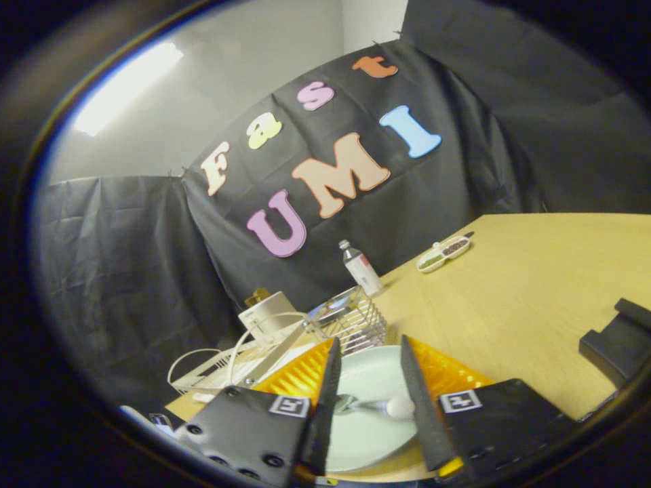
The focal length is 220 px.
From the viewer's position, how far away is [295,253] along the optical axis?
3.451ft

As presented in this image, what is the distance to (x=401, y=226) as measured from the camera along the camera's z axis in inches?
33.83

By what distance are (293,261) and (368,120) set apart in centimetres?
83.8

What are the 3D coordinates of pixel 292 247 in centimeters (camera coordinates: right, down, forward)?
(-15.8, 1.9, 105.2)

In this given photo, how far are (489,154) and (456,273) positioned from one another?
68.4 cm

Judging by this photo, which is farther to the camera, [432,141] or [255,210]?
[255,210]

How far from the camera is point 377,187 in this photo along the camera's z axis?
0.879 meters

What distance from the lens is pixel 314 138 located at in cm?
95.9

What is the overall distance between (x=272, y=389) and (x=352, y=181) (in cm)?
92.9

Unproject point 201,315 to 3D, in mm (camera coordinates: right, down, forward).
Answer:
(-657, 394, 949)

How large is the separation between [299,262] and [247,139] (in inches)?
33.99

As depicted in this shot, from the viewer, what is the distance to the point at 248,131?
1104 millimetres

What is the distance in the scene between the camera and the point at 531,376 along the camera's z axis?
85 millimetres

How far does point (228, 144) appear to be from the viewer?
46.01 inches

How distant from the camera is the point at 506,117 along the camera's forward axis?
0.545 metres

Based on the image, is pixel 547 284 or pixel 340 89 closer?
pixel 547 284

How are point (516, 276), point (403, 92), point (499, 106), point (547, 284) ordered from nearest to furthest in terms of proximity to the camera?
point (547, 284)
point (516, 276)
point (499, 106)
point (403, 92)

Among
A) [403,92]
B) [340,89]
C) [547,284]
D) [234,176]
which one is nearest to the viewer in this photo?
[547,284]

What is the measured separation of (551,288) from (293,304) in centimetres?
107.6

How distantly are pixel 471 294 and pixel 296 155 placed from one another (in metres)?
0.999

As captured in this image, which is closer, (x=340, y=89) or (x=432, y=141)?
(x=432, y=141)

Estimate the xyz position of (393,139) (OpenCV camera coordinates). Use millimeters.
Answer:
(268, -521, 827)

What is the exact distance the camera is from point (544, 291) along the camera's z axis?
16.3 centimetres
